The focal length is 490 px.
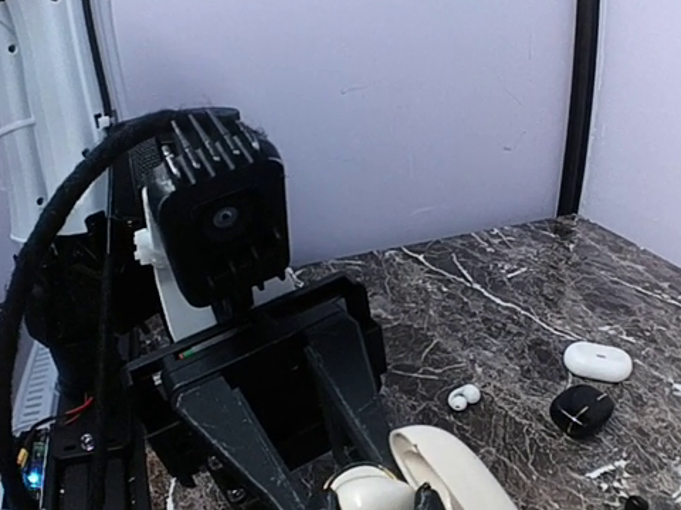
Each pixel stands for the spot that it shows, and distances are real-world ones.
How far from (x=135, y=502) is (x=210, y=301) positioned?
0.249m

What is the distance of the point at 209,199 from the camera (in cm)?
12.0

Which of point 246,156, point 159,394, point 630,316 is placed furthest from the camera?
point 630,316

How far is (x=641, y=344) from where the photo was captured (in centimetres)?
43.6

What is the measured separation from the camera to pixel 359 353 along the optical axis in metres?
0.160

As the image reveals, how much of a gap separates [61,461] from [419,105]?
0.602 metres

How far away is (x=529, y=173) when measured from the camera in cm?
78.0

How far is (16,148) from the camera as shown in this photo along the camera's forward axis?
0.281 meters

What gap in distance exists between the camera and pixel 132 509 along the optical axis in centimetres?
29.5

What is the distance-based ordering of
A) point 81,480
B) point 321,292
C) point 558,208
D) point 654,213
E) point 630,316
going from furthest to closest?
point 558,208
point 654,213
point 630,316
point 81,480
point 321,292

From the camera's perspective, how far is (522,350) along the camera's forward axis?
44.5 cm

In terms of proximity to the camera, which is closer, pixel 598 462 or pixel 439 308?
pixel 598 462

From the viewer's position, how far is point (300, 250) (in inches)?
26.68

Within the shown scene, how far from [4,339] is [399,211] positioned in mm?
645

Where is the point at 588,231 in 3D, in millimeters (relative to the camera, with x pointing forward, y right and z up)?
(711, 397, 39)

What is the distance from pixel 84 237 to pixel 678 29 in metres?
0.758

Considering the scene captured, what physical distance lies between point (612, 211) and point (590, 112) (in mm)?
176

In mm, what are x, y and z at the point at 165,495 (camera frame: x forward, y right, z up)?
(304, -127, -170)

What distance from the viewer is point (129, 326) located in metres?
0.263

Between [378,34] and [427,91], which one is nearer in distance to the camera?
[378,34]

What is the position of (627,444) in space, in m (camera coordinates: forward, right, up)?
(0.322, 0.229, -0.152)

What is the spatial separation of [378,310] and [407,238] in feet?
0.788

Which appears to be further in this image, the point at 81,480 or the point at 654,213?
the point at 654,213
